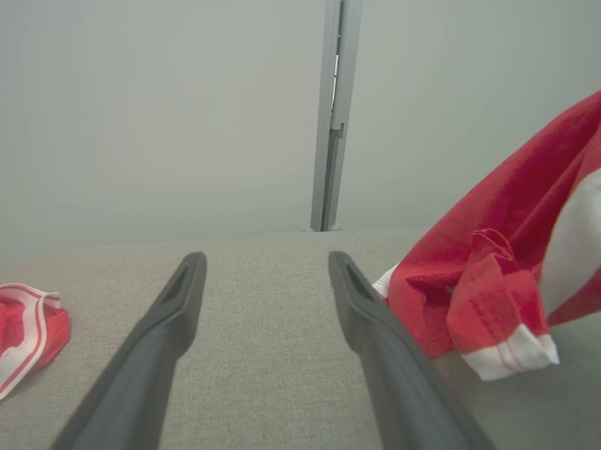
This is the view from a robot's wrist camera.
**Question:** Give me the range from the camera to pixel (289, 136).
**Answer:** 27.2 inches

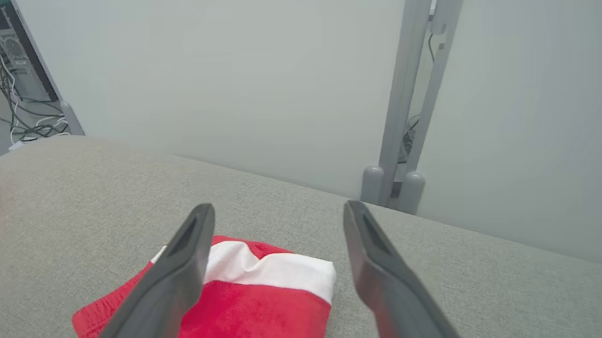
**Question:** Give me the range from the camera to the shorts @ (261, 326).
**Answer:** 8.4 inches

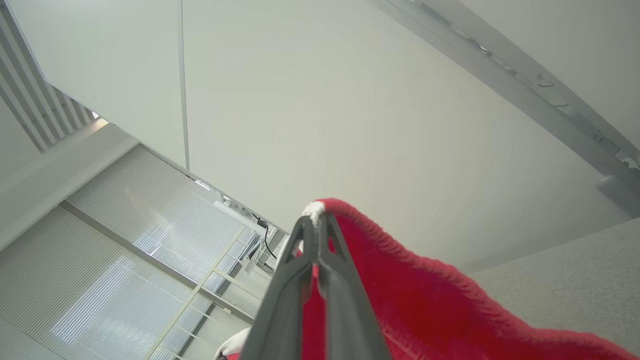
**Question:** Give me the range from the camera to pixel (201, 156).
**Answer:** 44.2 inches

